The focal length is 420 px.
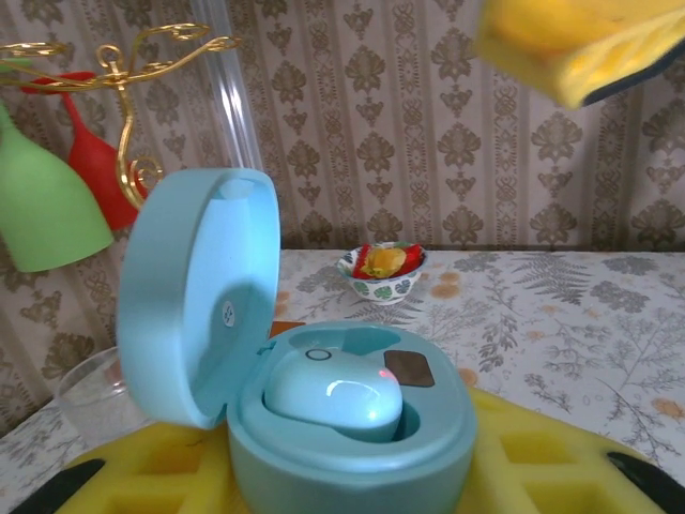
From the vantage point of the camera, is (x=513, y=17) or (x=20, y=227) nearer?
(x=513, y=17)

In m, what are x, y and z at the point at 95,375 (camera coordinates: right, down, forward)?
(-0.224, 0.105, 0.370)

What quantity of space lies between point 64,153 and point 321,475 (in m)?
0.593

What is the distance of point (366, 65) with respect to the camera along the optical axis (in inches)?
26.30

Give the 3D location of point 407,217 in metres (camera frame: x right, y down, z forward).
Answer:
(0.110, -0.071, 0.752)

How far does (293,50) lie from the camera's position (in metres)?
0.701

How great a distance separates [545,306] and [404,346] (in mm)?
467

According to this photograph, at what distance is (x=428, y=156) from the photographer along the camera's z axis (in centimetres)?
69.1

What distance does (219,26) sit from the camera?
715mm

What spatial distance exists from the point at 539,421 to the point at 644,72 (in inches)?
3.86

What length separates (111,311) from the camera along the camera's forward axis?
56.5 cm

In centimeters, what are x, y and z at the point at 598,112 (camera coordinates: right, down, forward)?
(35.3, -20.2, 57.6)

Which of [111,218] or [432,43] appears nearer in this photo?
[111,218]

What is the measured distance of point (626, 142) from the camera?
58.0cm

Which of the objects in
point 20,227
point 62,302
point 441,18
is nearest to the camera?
point 20,227

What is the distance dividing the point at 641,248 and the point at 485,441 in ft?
2.336

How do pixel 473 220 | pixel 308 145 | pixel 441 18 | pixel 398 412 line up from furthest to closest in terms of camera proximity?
pixel 308 145
pixel 473 220
pixel 441 18
pixel 398 412

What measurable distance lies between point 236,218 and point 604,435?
360 mm

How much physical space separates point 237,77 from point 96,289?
44.2 cm

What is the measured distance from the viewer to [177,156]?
67.1cm

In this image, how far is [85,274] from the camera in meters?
0.531

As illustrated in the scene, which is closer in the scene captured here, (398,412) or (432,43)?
(398,412)

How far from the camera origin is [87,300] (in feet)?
1.748
